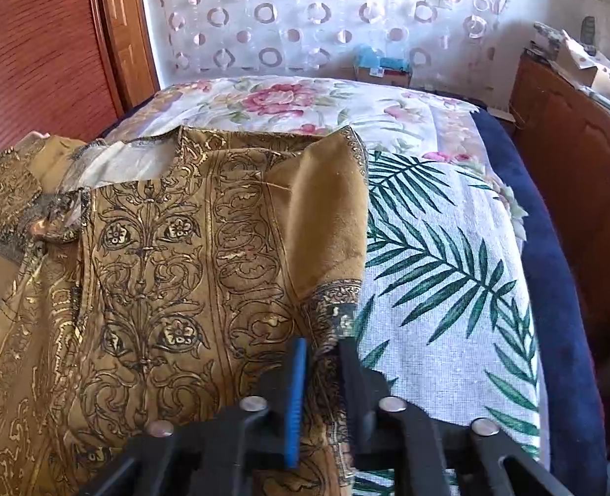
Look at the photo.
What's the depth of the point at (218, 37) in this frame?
1548 mm

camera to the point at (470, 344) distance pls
119 mm

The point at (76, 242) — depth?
170 mm

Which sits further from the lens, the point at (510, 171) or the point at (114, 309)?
the point at (510, 171)

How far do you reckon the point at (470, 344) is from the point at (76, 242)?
247 mm

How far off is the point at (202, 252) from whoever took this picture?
161 mm

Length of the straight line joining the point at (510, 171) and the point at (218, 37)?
1813 mm

